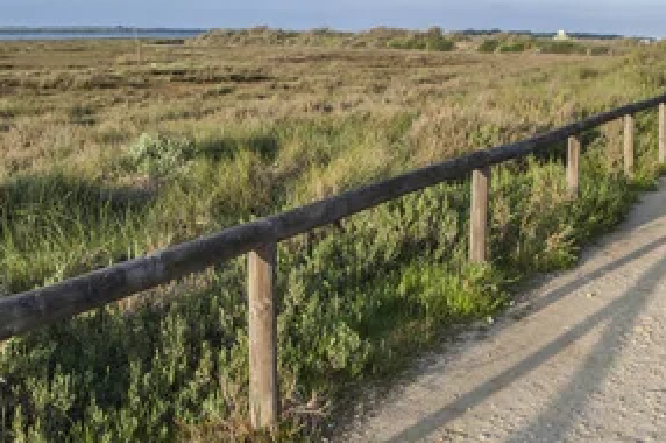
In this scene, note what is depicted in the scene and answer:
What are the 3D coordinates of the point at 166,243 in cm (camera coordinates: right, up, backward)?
(-132, -18, -664)

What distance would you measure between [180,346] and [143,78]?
41.6 metres

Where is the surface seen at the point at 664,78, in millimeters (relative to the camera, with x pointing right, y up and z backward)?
(10598, 4585, -28317)

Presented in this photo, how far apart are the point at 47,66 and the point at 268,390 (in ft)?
183

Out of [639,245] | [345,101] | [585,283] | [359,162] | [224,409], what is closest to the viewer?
[224,409]

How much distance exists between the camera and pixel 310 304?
17.2 feet

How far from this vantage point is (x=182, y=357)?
15.1 ft

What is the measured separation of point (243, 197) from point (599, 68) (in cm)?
3312

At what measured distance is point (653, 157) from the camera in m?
13.6

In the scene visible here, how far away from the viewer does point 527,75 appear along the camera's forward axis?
38292mm

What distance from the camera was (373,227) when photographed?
7142 mm

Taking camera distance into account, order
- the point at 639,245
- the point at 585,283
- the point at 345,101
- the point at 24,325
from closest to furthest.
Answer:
the point at 24,325, the point at 585,283, the point at 639,245, the point at 345,101

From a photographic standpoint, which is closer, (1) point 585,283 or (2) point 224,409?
(2) point 224,409

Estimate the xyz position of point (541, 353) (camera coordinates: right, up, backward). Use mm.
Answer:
(1297, -828, -5419)

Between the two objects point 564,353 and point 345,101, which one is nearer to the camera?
point 564,353

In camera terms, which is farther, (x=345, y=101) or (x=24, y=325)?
(x=345, y=101)

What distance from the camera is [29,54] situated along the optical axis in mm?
77315

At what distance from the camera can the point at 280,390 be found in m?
4.42

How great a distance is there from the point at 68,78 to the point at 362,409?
40702 mm

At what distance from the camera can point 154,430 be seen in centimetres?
406

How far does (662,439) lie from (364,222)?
345 centimetres

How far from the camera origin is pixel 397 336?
17.8ft

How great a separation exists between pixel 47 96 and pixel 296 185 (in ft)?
85.2
